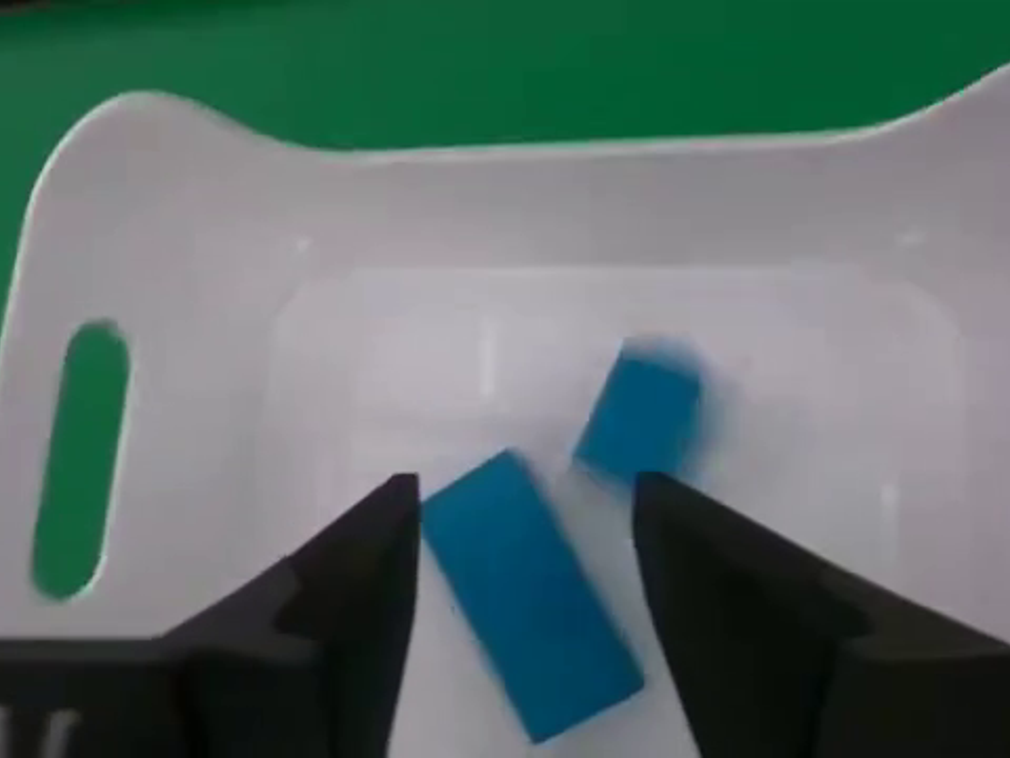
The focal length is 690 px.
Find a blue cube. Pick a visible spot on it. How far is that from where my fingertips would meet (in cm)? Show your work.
Where the fingertips would meet: pixel (525, 499), depth ≈ 10.9 cm
Blue cube: pixel (642, 411), depth ≈ 14.8 cm
Forward = object depth - fingertip depth = 14.8 - 10.9 = 3.9 cm
Right of the fingertips ≈ 2.9 cm
Down from the fingertips ≈ -1.2 cm
Distance = √(forward² + right² + down²) = √(3.9² + 2.9² + (-1.2)²) = 5.0 cm
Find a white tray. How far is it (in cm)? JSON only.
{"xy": [163, 234], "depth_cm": 14.8}
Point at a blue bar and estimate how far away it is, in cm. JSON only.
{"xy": [529, 601], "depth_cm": 15.2}
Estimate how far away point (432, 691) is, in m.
0.170
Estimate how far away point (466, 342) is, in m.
0.183
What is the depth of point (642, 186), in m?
0.132
